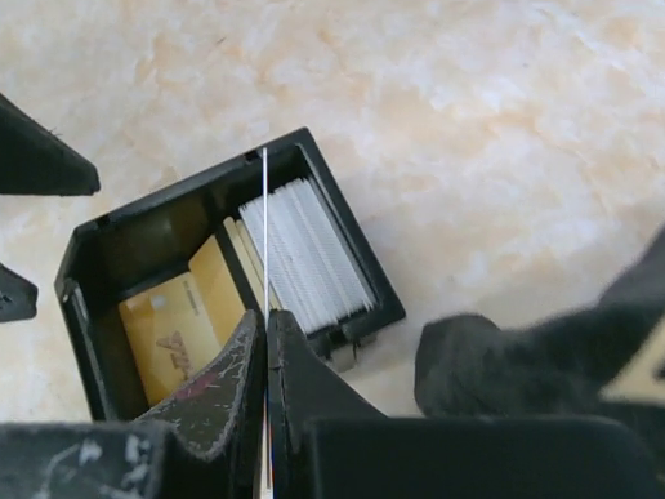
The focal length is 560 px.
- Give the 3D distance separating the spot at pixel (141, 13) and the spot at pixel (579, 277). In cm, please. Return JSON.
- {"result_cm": 38.7}
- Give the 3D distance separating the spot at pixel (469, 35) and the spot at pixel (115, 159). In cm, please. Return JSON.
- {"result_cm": 27.7}
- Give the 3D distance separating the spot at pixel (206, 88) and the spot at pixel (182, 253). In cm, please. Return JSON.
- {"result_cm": 14.2}
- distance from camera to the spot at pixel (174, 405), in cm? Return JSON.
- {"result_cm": 8.2}
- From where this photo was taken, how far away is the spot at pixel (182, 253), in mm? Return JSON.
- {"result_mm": 349}
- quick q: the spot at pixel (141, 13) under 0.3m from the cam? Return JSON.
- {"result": false}
